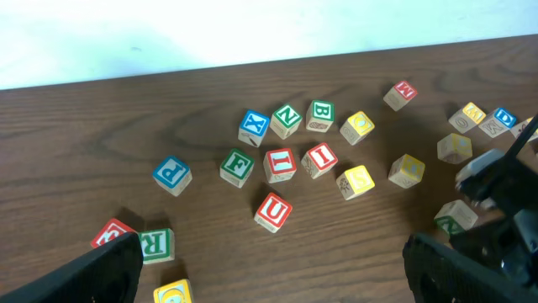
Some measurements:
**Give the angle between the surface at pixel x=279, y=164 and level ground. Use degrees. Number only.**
3

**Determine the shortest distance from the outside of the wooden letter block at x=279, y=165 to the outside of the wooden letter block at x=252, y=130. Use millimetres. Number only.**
20

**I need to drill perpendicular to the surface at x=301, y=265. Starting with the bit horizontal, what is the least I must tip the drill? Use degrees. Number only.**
90

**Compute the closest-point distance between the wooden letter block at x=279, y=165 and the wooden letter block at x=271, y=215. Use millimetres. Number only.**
24

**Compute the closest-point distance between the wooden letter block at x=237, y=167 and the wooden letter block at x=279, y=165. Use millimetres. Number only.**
16

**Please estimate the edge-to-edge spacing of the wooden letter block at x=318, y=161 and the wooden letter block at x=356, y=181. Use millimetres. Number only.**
15

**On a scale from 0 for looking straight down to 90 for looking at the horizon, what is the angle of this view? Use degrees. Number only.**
27

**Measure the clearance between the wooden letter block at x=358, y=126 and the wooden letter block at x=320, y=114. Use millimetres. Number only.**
19

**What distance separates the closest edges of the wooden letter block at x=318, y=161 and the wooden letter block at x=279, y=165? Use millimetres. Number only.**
19

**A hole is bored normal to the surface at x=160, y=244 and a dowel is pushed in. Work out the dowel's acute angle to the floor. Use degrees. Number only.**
88

